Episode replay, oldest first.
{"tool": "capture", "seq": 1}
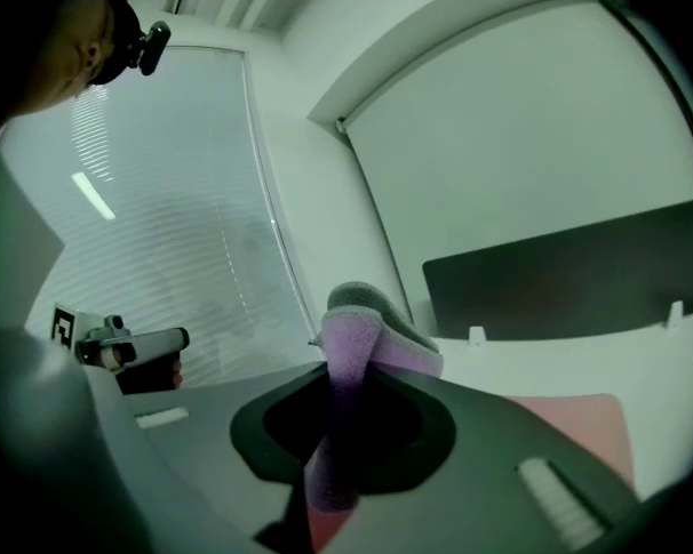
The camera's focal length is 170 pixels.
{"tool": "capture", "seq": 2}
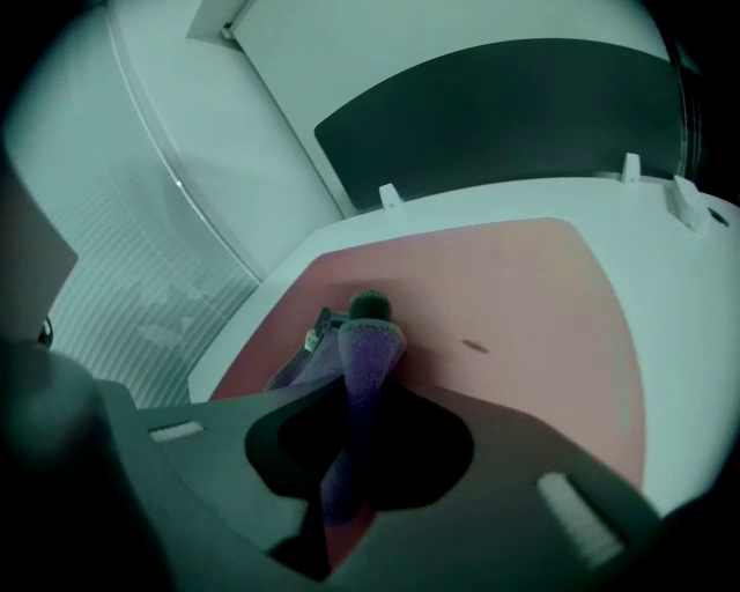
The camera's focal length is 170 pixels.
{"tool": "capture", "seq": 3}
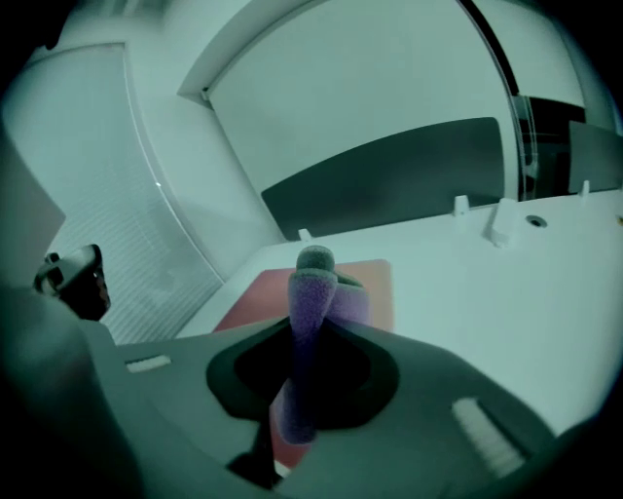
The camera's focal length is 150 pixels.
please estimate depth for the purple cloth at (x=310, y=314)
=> around 8.6 cm
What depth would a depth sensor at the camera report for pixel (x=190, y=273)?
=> around 55.0 cm
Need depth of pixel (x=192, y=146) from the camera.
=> around 55.3 cm
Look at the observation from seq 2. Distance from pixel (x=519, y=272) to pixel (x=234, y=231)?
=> around 63.0 cm
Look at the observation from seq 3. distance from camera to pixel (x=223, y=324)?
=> around 39.2 cm
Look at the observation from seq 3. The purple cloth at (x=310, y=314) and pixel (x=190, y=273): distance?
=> around 70.9 cm
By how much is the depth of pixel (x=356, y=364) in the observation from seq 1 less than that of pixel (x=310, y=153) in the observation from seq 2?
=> 45.5 cm
